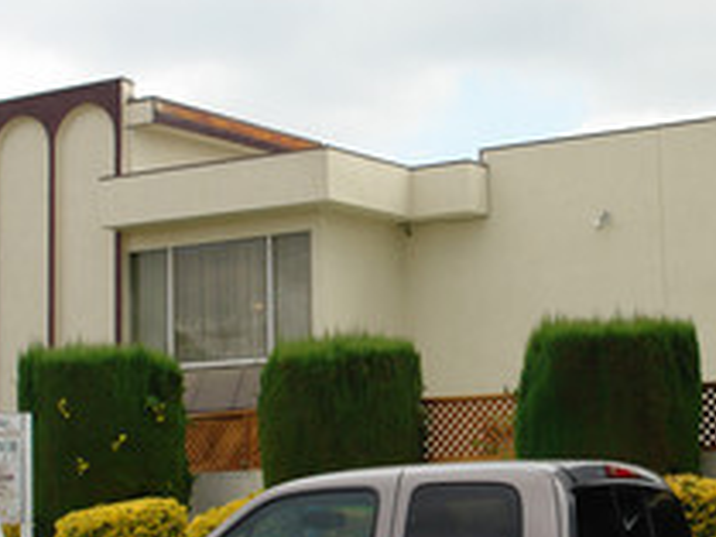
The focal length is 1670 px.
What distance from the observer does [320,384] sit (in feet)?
55.1

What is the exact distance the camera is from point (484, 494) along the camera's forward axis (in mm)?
6693

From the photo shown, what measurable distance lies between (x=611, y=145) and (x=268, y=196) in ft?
14.4

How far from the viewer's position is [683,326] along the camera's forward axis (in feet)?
49.7

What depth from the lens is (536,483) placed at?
6.60m

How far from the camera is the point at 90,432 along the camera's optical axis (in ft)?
59.4

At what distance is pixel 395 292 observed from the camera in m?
22.2

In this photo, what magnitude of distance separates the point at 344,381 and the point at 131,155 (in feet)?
26.3

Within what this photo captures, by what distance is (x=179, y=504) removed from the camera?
58.3ft

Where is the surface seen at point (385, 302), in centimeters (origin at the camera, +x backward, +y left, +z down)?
(-2197, -37, 45)

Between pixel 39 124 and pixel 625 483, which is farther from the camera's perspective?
pixel 39 124

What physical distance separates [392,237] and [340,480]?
15323mm

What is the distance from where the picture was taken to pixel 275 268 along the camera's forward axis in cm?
2177

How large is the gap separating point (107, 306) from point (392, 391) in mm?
7635

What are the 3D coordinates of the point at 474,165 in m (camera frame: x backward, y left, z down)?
(-21.59, -1.52, -1.33)

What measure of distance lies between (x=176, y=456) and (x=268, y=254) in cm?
417

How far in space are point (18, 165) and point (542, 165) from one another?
8.20 meters

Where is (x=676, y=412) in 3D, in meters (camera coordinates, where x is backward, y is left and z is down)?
(-14.82, -2.87, 1.30)

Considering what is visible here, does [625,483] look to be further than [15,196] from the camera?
No

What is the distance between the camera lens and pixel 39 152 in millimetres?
24695
